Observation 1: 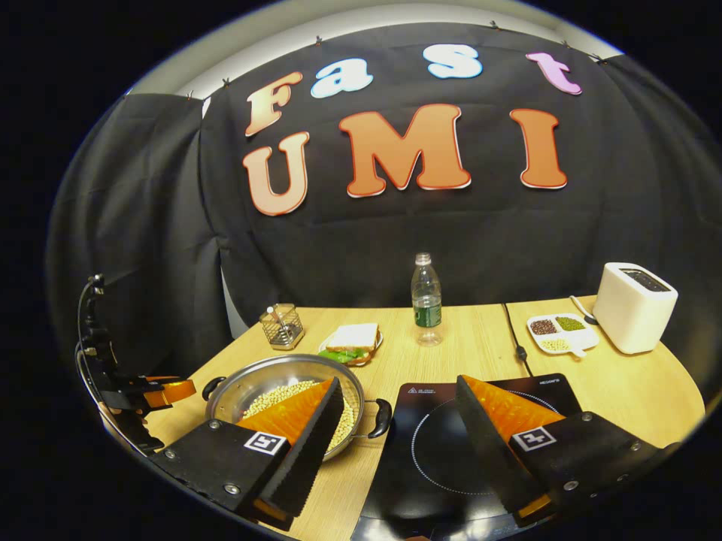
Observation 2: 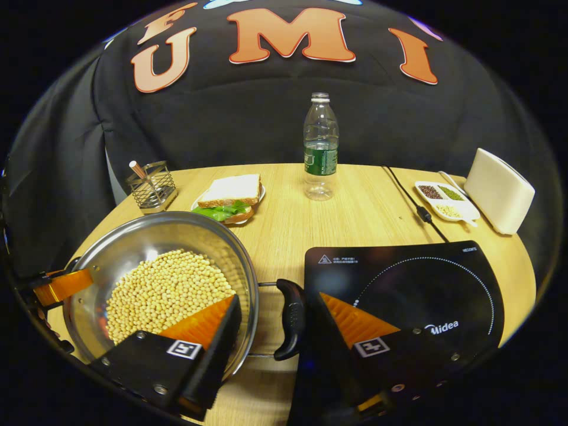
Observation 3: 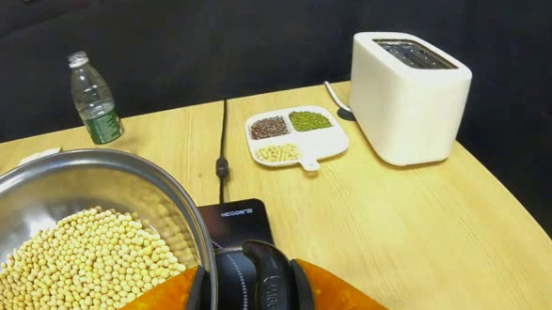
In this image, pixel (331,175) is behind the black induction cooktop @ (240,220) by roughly four inches.
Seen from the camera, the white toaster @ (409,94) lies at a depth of thirteen inches.
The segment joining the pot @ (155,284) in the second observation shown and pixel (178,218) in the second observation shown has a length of four inches.
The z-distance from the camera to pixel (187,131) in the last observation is twenty inches.
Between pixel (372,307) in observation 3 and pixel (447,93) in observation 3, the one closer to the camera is pixel (372,307) in observation 3.
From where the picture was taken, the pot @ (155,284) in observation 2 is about seven inches away.
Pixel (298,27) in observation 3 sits twenty-three inches from the camera.
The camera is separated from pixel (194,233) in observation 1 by thirty-one inches.
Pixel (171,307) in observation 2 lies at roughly six inches from the camera.
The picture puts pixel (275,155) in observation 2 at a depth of twenty-one inches.
